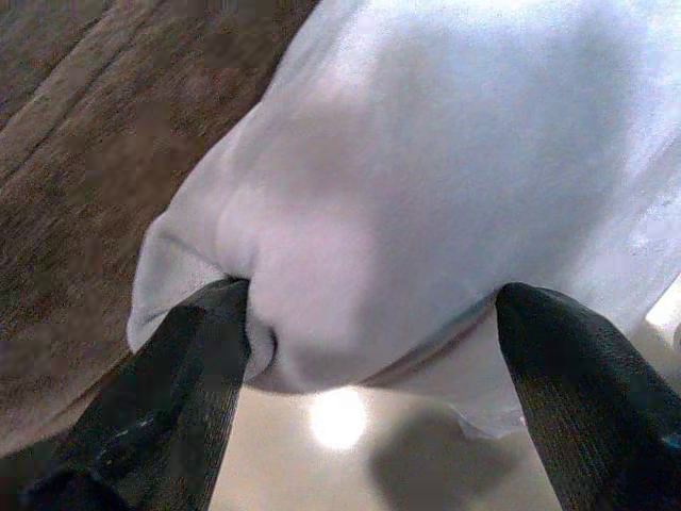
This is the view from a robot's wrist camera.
how far is pixel (610, 365) from pixel (437, 200) in real life
[A] 6.6 centimeters
[B] 4.0 centimeters
[B] 4.0 centimeters
How far does the camera sit from pixel (422, 162)?
[A] 3.4 centimeters
[B] 12.6 centimeters
[C] 8.1 centimeters
[D] 5.2 centimeters
[C] 8.1 centimeters
How far off is pixel (313, 262) from whoever took this picture?
[A] 14.2 centimeters
[B] 8.4 centimeters
[B] 8.4 centimeters
Need depth of pixel (376, 324) from the camera.
[A] 4.6 centimeters
[B] 32.3 centimeters
[C] 8.8 centimeters
[D] 16.9 centimeters
[C] 8.8 centimeters
If I drew a straight line from pixel (287, 174) to pixel (313, 262), how long would it be in cm?
1.8 centimeters
Quick one: depth of pixel (610, 365)?
[A] 6.7 centimeters
[B] 3.9 centimeters
[A] 6.7 centimeters
